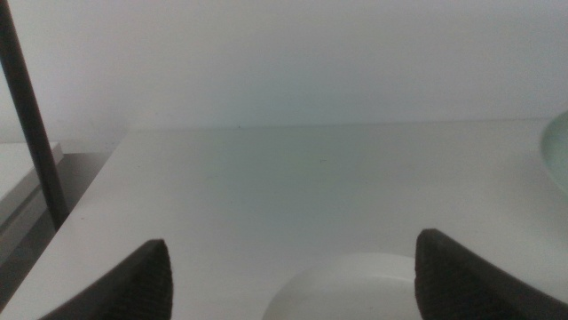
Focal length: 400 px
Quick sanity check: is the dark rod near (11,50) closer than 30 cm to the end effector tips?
no
